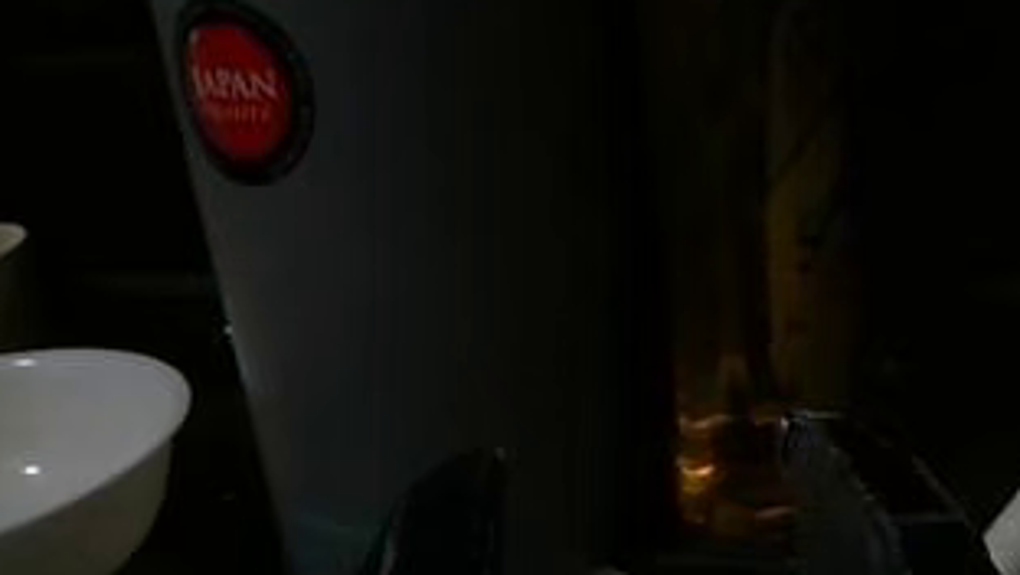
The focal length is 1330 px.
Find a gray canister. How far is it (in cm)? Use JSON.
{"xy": [390, 11], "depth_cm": 31.8}
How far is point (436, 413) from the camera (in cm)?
35.4
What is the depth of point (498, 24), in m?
0.33
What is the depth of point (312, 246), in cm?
34.4
